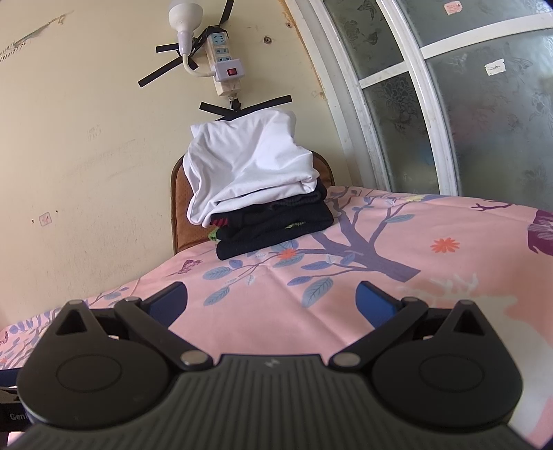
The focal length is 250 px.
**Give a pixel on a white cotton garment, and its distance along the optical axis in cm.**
(249, 166), 44.9 centimeters

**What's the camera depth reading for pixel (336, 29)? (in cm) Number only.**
53.1

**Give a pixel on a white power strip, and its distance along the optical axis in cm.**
(223, 66), 47.0 centimeters

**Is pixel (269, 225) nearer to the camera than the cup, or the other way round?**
can't see any cup

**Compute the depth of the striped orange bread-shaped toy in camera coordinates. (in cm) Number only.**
not in frame

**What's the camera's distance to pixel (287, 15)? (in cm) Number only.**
57.2

